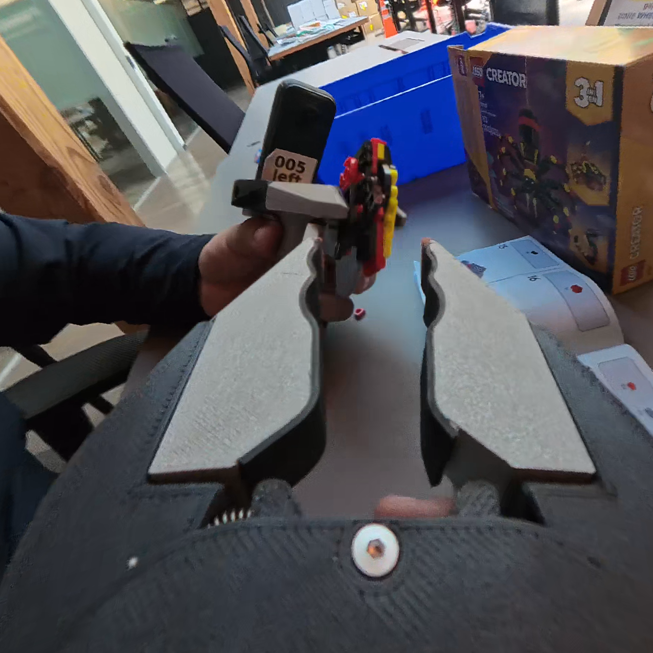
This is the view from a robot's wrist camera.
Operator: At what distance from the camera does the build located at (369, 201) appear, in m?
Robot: approx. 0.162 meters
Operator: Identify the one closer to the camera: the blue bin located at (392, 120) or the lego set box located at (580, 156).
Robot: the lego set box
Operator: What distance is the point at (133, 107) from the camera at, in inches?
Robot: approx. 165.4 inches
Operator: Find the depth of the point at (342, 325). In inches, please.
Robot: approx. 12.5 inches
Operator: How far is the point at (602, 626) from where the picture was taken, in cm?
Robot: approx. 4.5 centimeters
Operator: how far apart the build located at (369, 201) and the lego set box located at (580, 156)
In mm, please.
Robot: approx. 137 millimeters
